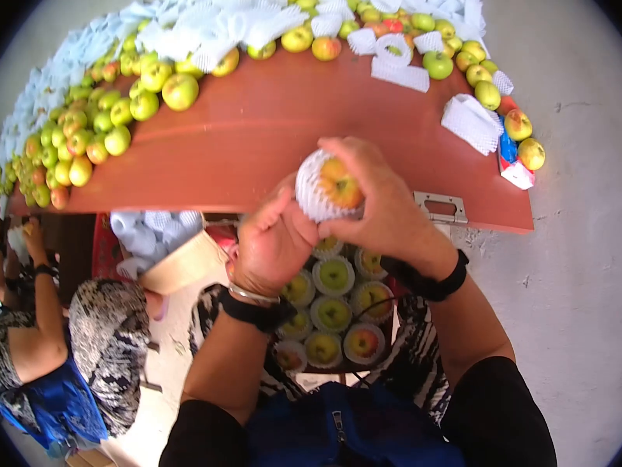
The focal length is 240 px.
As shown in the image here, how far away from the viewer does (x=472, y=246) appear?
2.070 ft

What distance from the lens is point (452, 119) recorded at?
0.347 meters

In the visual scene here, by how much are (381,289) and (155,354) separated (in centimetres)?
83.6

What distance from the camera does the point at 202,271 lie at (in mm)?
609

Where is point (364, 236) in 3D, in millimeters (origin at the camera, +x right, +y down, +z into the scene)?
(48, 3, 213)

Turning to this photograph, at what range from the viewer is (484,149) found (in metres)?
0.362

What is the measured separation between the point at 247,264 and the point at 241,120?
0.319m

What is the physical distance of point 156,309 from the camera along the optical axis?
0.655m

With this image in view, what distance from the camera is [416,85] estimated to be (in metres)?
0.381

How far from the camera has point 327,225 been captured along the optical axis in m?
0.234

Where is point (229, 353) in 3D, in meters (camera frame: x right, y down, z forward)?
(-0.091, 0.130, 0.227)

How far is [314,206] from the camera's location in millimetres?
228

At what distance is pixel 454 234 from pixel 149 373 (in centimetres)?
128.3

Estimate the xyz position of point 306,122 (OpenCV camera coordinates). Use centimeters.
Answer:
(-1.0, -20.7, 41.4)

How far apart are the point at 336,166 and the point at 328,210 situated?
0.043 m

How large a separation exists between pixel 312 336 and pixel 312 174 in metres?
0.350

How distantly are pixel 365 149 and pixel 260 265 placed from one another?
151 millimetres

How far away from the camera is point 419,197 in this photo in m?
0.351
